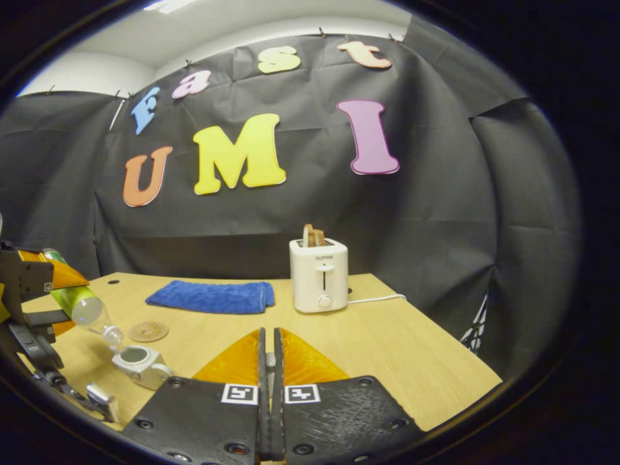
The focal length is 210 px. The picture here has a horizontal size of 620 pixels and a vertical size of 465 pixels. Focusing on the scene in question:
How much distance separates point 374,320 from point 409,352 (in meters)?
0.138

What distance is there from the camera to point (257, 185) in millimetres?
650

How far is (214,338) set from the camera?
1.032 ft

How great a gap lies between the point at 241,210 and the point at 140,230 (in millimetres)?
503

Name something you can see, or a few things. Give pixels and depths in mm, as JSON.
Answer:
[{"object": "bare wooden table", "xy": [386, 349], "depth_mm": 280}]

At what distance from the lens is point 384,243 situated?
0.635 metres

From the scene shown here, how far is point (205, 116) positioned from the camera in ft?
2.148

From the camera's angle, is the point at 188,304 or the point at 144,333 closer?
the point at 144,333

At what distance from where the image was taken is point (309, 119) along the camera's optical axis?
0.615m

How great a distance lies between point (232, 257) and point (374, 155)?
0.603m

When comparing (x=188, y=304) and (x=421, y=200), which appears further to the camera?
(x=421, y=200)

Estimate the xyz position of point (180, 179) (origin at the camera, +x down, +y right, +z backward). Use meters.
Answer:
(-0.244, -0.499, -0.672)

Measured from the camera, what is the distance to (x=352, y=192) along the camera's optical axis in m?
0.613

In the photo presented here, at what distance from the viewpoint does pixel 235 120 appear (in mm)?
641

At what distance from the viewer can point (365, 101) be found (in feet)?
1.826

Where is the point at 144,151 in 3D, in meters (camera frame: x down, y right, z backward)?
(-0.468, -0.777, -0.685)

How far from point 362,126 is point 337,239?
42.3 centimetres

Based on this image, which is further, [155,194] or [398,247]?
[155,194]
